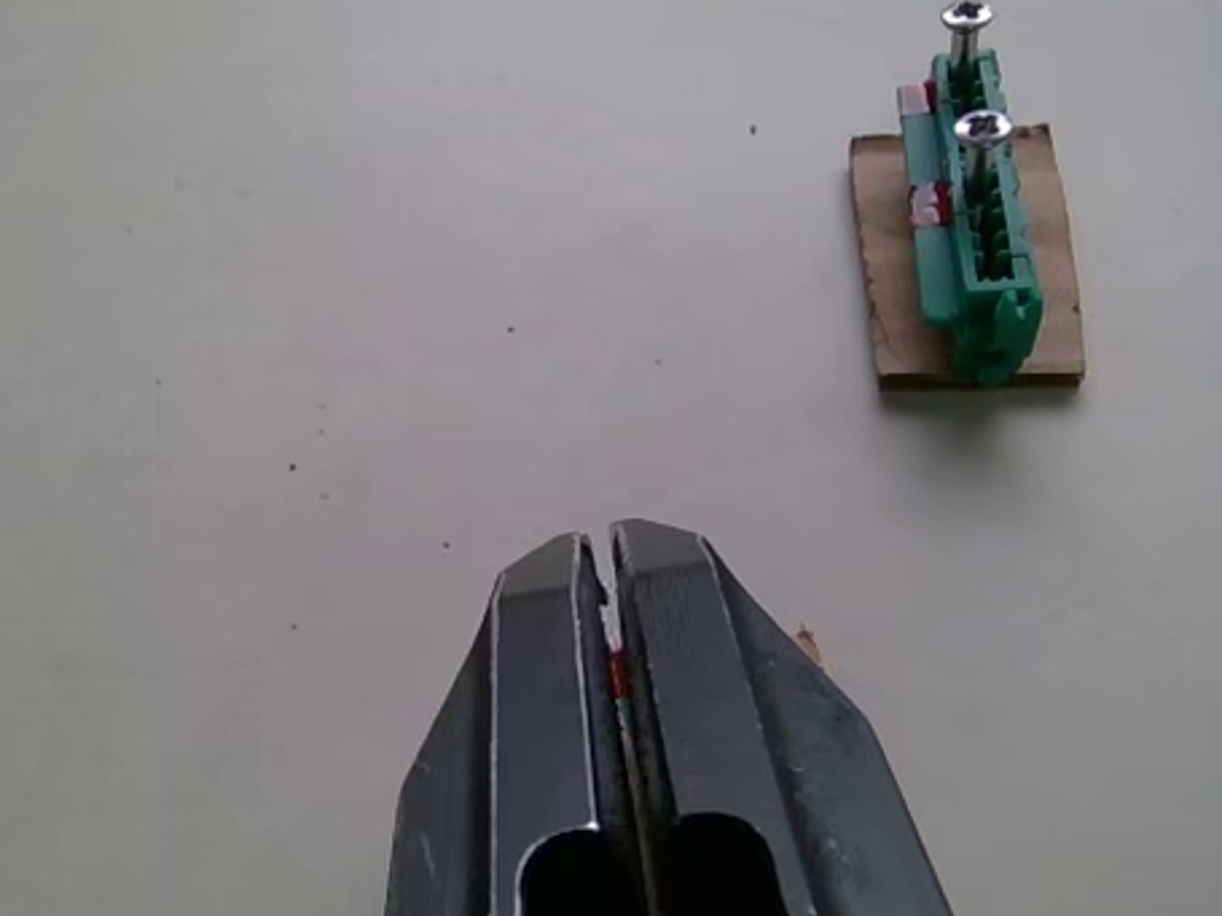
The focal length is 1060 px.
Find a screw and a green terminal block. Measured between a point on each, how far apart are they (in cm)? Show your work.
Screw: pixel (962, 17), depth ≈ 13.5 cm
Green terminal block: pixel (981, 291), depth ≈ 12.4 cm
Difference across the image ≈ 3.8 cm
Depth difference = 13.5 - 12.4 = 1.1 cm
Distance = √(difference across the image² + depth difference²) = √(3.8² + 1.1²) = 4.0 cm
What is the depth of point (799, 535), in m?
0.14
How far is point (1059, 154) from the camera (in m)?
0.15
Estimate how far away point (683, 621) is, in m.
0.08
